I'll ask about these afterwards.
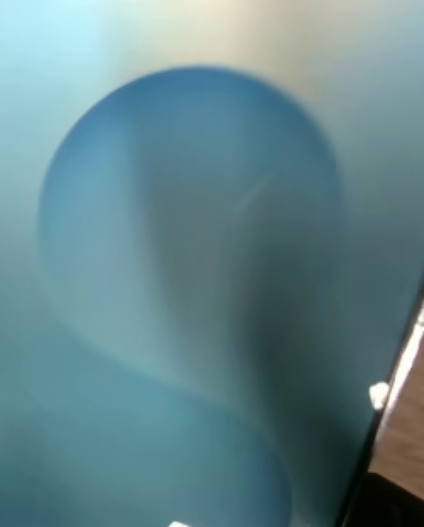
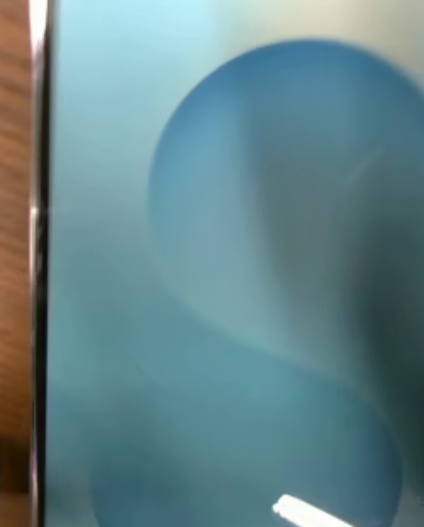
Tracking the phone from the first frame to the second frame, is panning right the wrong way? no
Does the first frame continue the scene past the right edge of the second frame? yes
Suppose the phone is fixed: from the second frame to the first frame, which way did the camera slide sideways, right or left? right
